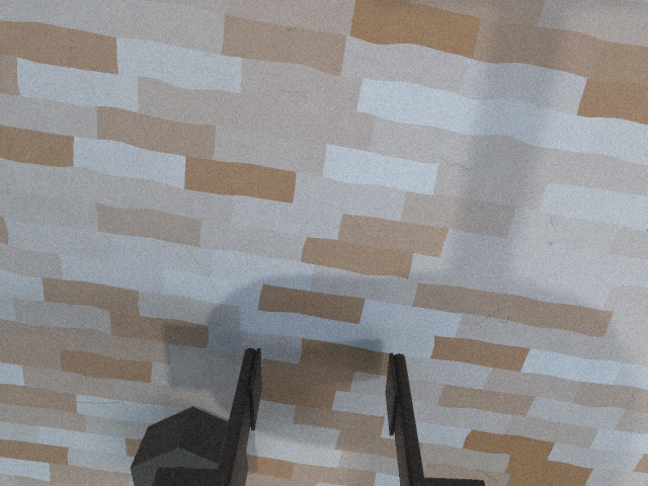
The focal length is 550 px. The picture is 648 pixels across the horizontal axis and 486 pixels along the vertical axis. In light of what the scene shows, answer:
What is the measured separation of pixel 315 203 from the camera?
0.143 metres

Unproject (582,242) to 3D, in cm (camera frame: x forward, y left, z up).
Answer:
(14.5, -6.8, 0.0)

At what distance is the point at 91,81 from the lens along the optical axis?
13.1 centimetres

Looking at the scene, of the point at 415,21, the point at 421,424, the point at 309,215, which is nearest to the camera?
the point at 415,21

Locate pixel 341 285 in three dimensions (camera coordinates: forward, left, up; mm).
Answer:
(154, -5, -12)

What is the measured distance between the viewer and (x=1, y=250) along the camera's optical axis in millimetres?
153

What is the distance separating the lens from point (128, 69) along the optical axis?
13.0cm

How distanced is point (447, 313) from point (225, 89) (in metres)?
0.086

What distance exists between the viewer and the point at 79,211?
147 mm

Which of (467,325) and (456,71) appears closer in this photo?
(456,71)

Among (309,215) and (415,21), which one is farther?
(309,215)

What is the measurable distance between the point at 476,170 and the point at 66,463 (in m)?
0.168

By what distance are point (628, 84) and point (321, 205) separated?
0.078 metres

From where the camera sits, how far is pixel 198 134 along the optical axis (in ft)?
0.446

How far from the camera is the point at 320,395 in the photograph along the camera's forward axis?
0.566 feet

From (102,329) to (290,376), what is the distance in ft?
0.190

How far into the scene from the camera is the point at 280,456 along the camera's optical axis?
0.608ft

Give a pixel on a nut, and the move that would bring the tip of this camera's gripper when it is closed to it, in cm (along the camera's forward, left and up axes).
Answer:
(181, 446), offset (0.3, 4.2, -2.3)
